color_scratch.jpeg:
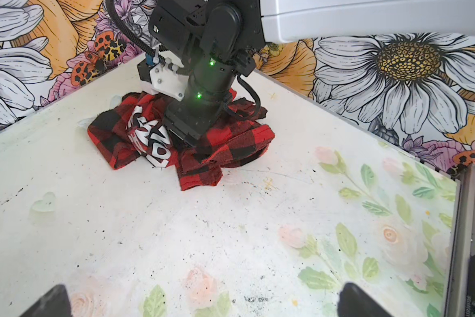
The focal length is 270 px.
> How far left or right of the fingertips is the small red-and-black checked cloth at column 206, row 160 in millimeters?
3 millimetres to the right
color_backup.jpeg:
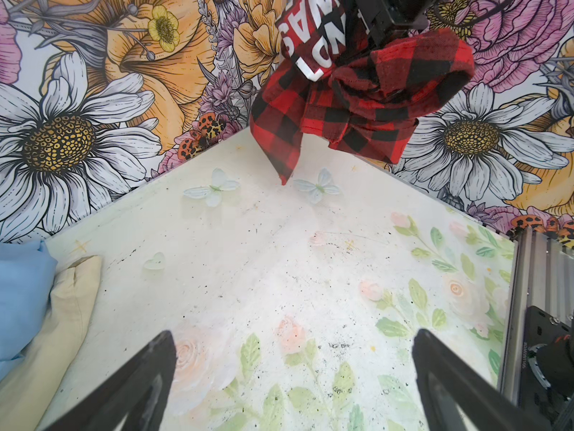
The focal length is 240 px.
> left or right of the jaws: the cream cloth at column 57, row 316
Left
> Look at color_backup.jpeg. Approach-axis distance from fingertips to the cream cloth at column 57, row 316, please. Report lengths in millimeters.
171 millimetres
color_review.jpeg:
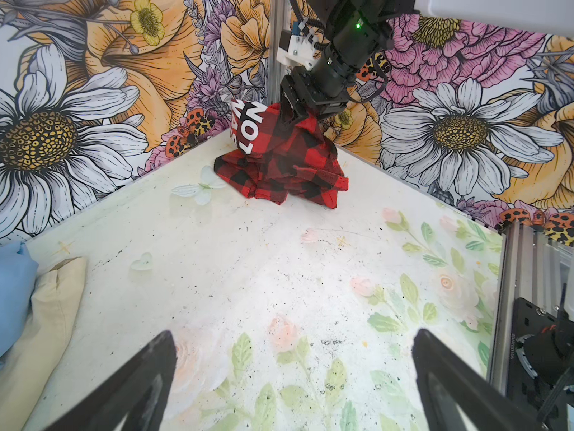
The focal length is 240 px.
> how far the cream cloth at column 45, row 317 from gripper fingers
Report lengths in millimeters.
405 millimetres
